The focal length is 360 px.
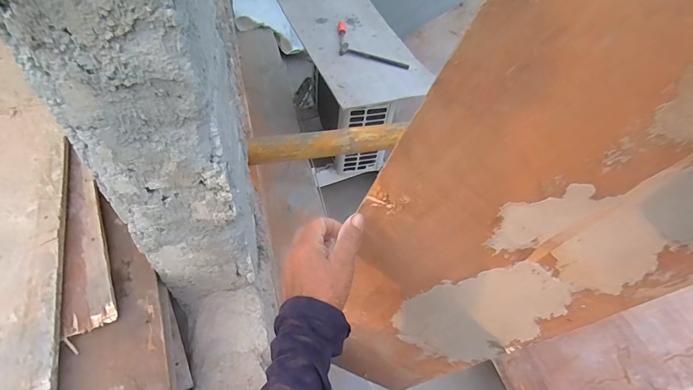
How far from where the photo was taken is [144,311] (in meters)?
0.576

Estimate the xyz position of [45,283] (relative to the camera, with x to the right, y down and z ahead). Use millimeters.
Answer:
(-454, 134, 548)

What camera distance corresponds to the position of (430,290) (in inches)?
22.40

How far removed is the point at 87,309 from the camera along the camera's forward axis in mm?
553

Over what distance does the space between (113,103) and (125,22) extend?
9.1 cm

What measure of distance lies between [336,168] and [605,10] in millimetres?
1721

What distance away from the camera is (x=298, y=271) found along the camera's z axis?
14.81 inches

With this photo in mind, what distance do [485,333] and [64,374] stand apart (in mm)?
640

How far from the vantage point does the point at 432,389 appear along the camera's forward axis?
1.550 m

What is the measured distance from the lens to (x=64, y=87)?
0.337 m

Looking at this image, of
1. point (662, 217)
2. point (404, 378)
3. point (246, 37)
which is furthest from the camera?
point (246, 37)

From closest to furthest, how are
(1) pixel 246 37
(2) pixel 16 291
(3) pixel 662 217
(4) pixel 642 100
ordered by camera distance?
(4) pixel 642 100, (3) pixel 662 217, (2) pixel 16 291, (1) pixel 246 37

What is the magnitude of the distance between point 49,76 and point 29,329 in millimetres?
400

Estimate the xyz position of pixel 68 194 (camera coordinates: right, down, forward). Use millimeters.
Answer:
(-485, -2, 634)

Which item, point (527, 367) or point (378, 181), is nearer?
point (378, 181)

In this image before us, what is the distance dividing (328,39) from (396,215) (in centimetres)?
146.7

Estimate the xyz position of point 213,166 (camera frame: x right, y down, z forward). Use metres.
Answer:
(-0.165, -0.036, 0.453)

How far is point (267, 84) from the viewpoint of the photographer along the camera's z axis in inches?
89.22

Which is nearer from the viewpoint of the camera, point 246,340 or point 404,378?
point 246,340

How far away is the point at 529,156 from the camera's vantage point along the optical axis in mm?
328

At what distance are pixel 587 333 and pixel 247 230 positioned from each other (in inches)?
51.02

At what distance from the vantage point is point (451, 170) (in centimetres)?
37.2
